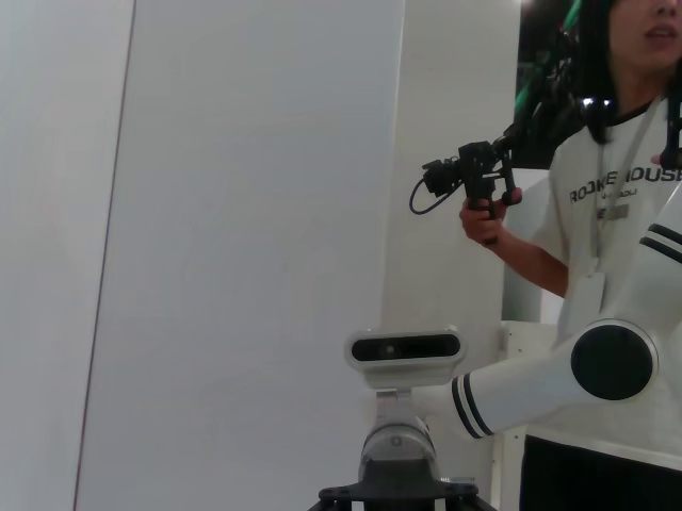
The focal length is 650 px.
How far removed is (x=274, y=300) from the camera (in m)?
0.909

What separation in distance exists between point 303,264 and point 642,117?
0.618 metres

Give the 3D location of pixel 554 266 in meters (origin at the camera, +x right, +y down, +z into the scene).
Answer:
(0.416, 0.016, 1.230)

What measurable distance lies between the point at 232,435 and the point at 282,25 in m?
0.584

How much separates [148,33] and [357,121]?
0.327m

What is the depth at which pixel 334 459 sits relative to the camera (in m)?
0.888

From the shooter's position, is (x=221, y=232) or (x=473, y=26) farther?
(x=473, y=26)

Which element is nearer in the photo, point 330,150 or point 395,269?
point 330,150

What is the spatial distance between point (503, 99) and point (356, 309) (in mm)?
1372

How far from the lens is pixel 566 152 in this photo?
1.201m

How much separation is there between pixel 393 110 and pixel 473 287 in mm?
1184

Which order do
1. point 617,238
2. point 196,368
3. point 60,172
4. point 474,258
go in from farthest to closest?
point 474,258 > point 617,238 > point 196,368 > point 60,172

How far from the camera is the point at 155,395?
90.8 centimetres

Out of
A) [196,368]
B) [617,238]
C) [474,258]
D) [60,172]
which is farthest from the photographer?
[474,258]

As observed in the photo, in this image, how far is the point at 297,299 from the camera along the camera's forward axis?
0.908m

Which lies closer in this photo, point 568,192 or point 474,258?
point 568,192

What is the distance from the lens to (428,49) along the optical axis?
2.086 m

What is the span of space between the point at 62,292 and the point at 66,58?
0.926 ft

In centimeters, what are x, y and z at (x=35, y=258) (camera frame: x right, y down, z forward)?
(-33.7, 0.0, 74.2)

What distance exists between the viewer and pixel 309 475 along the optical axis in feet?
2.913

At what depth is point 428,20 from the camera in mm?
2097

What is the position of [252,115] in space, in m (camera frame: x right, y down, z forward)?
(-0.117, -0.204, 0.927)

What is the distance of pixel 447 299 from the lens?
6.610ft
